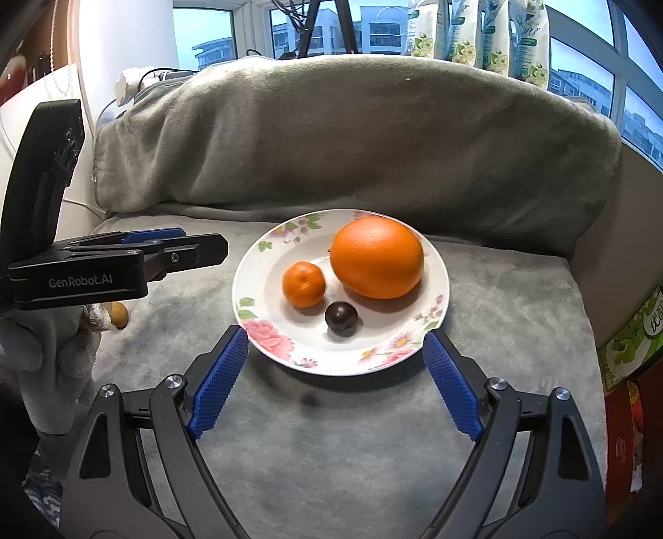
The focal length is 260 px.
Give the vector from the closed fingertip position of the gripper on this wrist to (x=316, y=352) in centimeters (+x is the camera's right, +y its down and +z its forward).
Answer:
(-1.3, 2.6, 3.9)

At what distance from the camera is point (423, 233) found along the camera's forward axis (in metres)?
0.285

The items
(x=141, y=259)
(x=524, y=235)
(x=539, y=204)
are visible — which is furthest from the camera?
(x=524, y=235)

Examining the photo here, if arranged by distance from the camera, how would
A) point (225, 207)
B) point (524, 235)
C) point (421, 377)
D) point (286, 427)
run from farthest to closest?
1. point (225, 207)
2. point (524, 235)
3. point (421, 377)
4. point (286, 427)

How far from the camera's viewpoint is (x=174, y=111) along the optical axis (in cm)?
23.7

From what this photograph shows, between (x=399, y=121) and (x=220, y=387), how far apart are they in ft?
0.790

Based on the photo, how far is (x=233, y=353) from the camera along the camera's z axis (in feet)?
0.320

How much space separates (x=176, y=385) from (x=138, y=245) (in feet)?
0.227

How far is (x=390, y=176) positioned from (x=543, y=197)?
0.580ft

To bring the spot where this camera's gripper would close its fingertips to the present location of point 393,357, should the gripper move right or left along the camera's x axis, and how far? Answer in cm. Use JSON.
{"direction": "right", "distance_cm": 3.7}

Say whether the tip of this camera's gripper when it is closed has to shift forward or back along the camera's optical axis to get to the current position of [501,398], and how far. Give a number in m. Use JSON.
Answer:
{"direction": "back", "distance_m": 0.069}

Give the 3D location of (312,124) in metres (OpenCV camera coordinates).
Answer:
(-0.021, -0.136, 0.225)

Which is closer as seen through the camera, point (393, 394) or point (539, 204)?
point (393, 394)

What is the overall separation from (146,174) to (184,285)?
8.41 inches

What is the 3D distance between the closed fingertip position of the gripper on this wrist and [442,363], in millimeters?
58

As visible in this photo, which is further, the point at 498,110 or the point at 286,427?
the point at 498,110

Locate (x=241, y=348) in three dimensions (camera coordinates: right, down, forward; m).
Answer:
(-0.042, 0.040, 0.107)

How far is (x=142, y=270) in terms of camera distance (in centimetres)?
8.4

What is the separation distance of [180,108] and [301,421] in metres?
0.357

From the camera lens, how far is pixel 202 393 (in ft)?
0.222

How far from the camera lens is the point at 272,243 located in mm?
245

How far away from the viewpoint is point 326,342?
0.607ft

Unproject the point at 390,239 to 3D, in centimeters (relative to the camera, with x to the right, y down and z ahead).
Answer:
(4.1, -1.6, 18.2)

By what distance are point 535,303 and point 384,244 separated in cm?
17.4

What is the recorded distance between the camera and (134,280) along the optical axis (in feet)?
0.269

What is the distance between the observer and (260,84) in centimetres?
20.3

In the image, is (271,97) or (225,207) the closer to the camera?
(271,97)
